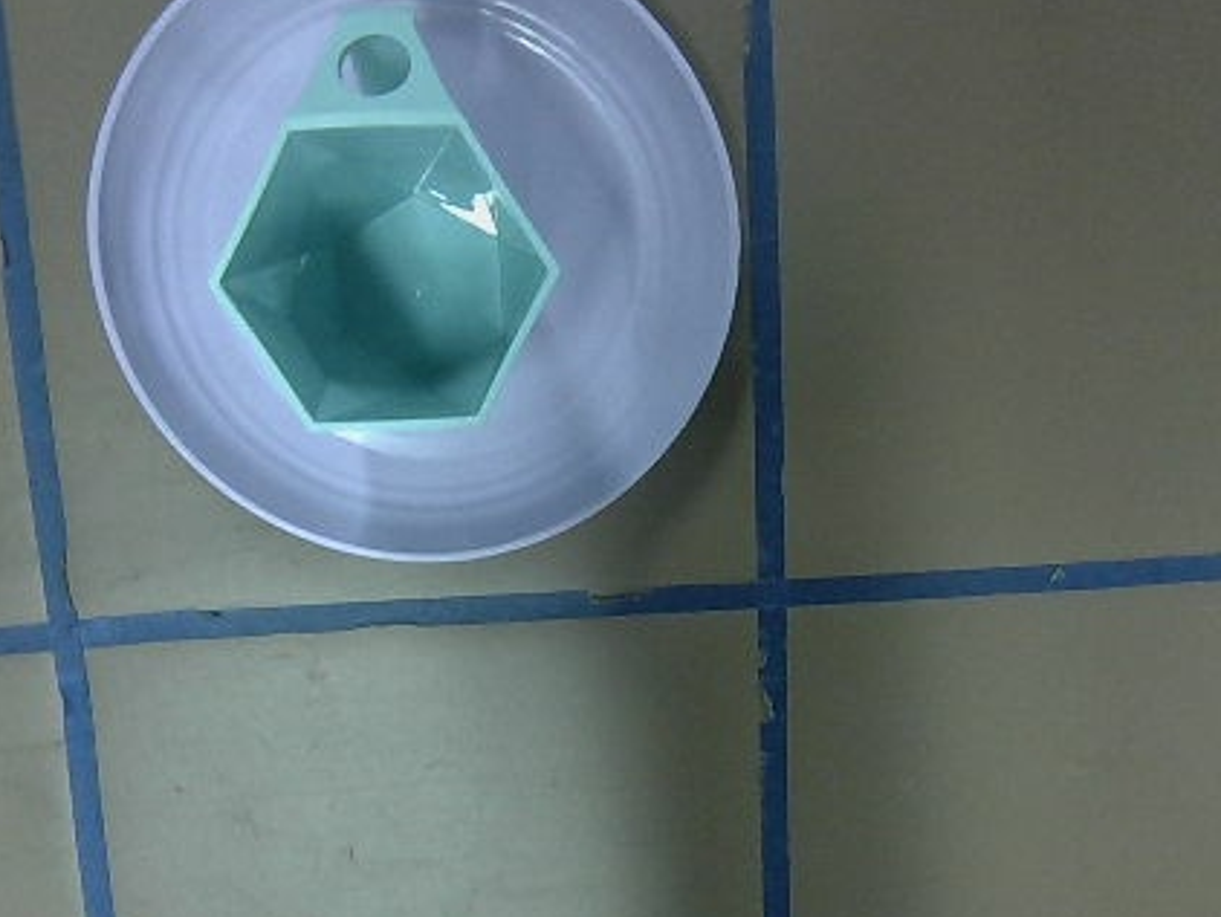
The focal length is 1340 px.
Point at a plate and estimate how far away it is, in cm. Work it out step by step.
Position in the image: (583, 102)
Edges: (88, 232), (739, 232)
Apparent span = 739 - 88 = 651 px
Physical span ~ 20.2 cm
Distance from the camera = focal length * physical span / apparent span = 1340 * 20.2 / 651 = 41.6 cm
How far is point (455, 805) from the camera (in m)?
0.481
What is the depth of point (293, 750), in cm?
47.3
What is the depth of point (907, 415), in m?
0.465
